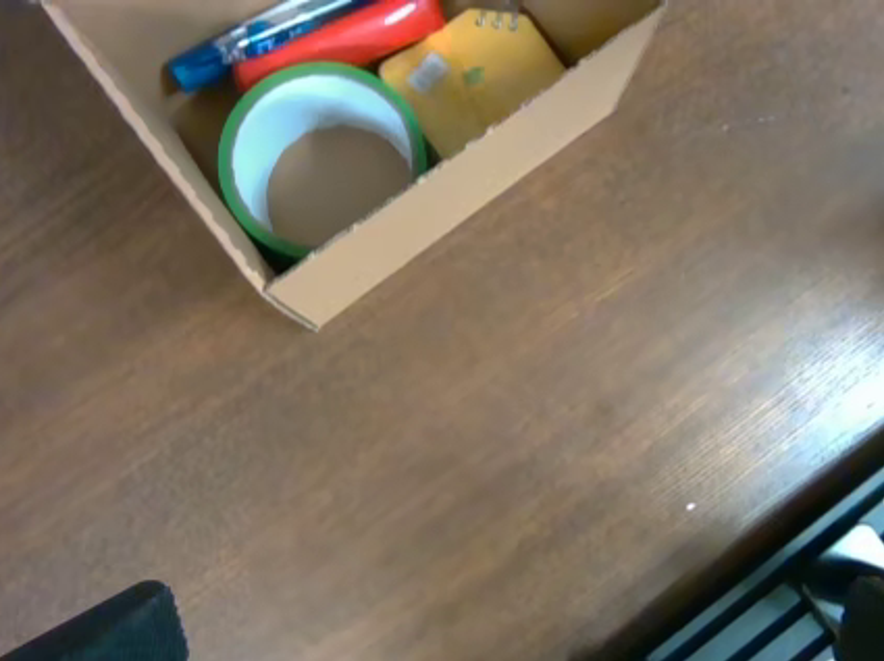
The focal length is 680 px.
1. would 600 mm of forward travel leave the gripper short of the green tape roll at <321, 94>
No
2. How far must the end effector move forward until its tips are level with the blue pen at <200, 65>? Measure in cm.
26.6
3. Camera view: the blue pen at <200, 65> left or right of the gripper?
left
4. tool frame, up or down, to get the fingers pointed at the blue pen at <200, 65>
up
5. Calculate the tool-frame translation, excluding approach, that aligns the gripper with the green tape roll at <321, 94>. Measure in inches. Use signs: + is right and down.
-3.6, -2.0
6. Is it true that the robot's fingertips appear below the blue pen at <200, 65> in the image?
Yes
